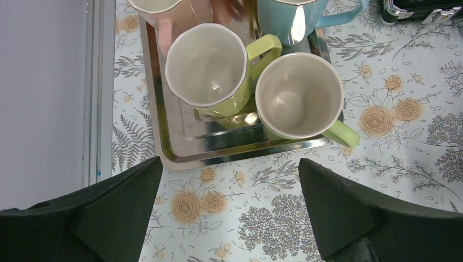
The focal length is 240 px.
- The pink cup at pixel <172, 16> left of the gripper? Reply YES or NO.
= YES.
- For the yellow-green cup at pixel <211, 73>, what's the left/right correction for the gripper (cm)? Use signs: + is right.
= -2.6
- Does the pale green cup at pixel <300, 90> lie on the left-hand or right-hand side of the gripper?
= right
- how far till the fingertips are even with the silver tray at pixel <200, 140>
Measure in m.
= 0.127
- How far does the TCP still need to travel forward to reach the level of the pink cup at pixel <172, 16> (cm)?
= 17.3
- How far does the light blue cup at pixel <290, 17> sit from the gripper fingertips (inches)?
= 6.9
